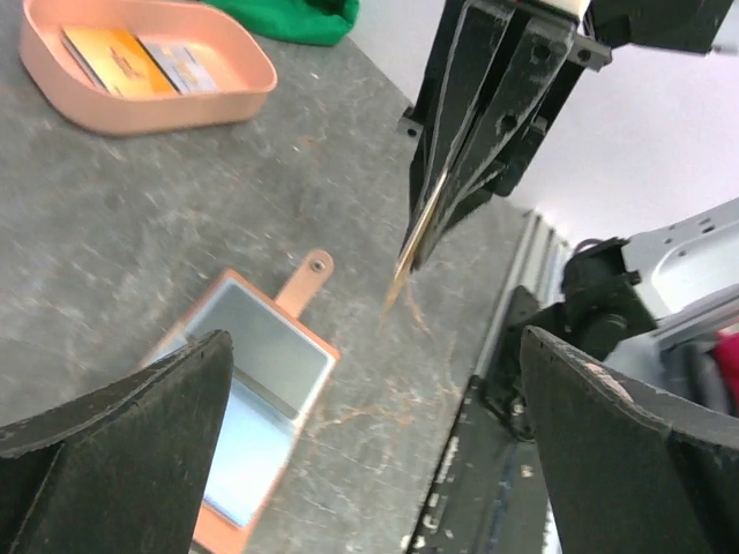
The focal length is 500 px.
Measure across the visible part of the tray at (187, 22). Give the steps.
Real size: about 19.4 cm
Opposite edges: (25, 67), (273, 67)
Size in the image = 273 - 25 = 248 px
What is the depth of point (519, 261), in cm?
64.9
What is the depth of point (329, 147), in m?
0.523
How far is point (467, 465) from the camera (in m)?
0.404
